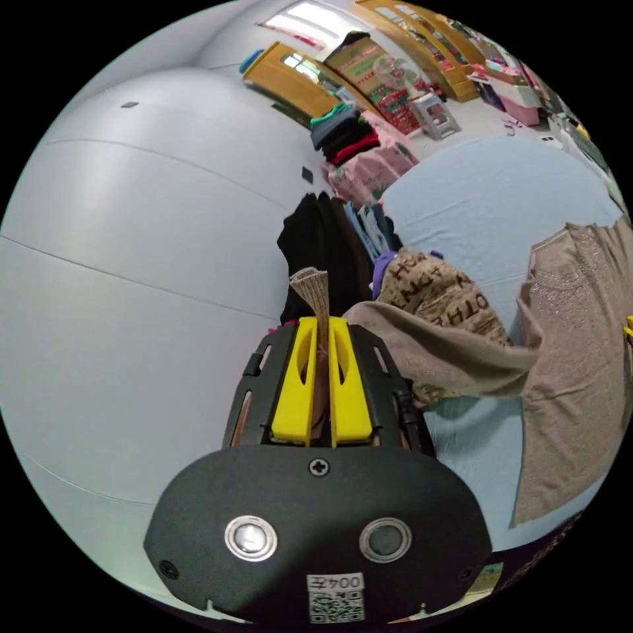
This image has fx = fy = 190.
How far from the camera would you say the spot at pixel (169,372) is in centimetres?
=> About 35.0 cm.
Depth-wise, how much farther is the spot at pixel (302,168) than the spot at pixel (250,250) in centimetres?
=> About 40.6 cm.
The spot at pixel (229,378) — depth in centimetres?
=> About 46.4 cm.
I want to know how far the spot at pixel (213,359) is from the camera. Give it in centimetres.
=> About 44.5 cm.
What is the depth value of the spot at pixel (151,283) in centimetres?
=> About 35.3 cm.
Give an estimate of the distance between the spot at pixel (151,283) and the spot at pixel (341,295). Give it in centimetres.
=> About 47.8 cm.
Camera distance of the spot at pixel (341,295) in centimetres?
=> About 40.5 cm.
